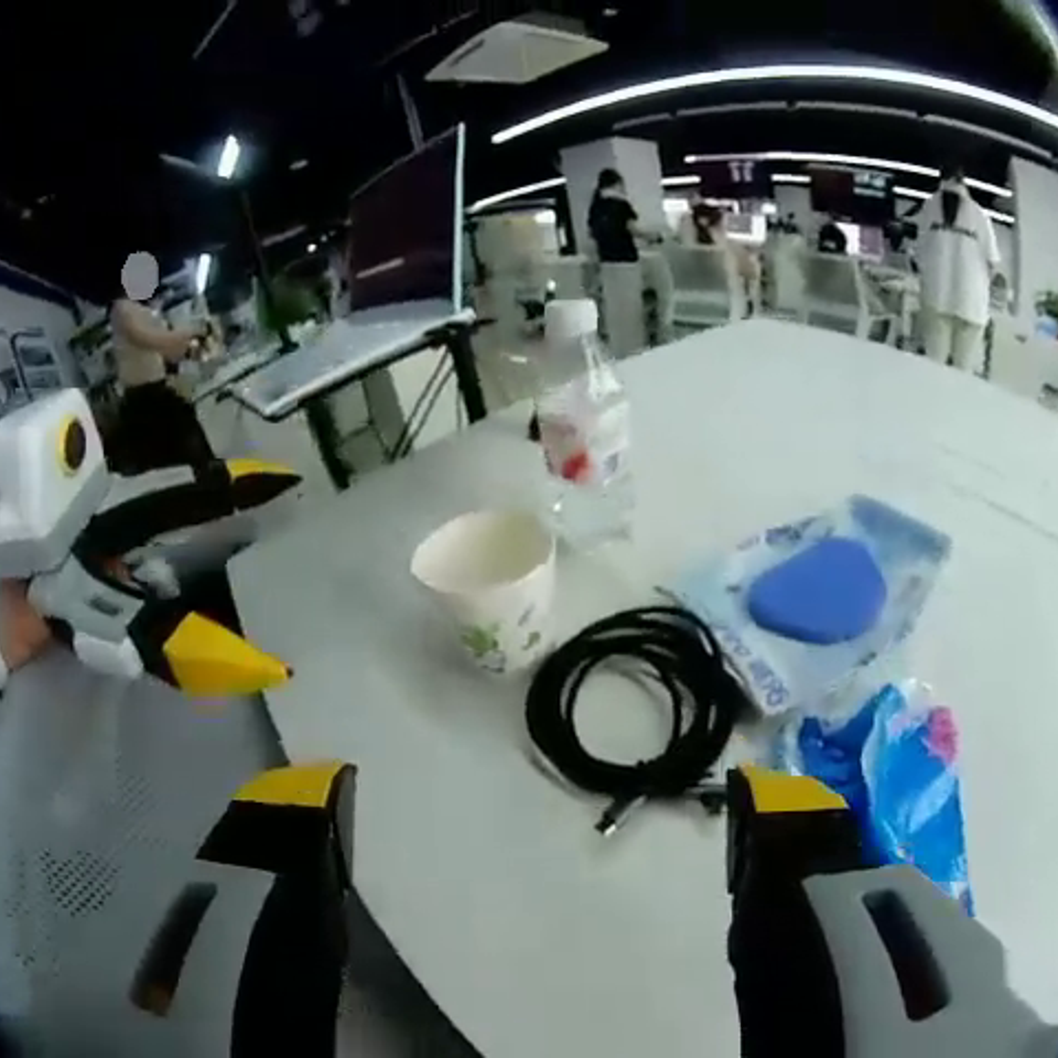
the bottle grasp width: 56mm.
lens-to-bottle distance: 274mm.
straight-line distance the bottle near <585, 417> to the paper cup near <488, 563>: 105mm.
